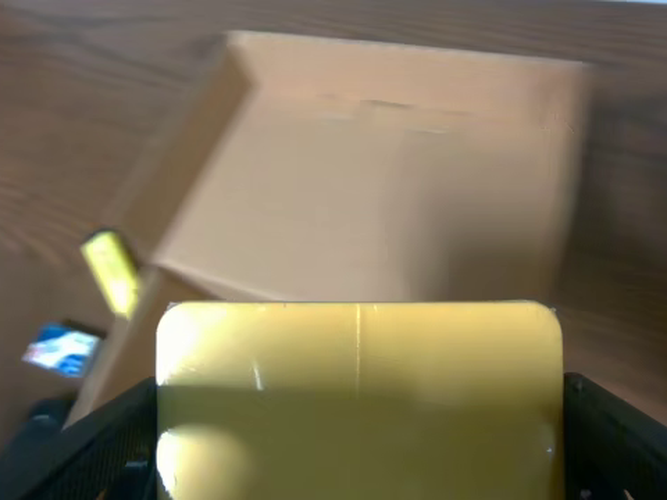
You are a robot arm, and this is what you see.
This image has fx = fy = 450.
Q1. Estimate how far the spot at pixel (516, 178) lies from the spot at pixel (499, 307) in the physical scene.
A1. 15.3 centimeters

Q2. I want to know how far the spot at pixel (9, 397) is from the spot at pixel (2, 134).
A2. 29.0 centimeters

Q3. How far into the scene is the spot at pixel (2, 134), counting from the camera?
A3. 49.7 centimeters

Q4. is the spot at pixel (9, 397) nearer to camera compared to the spot at pixel (154, 470)
A4. no

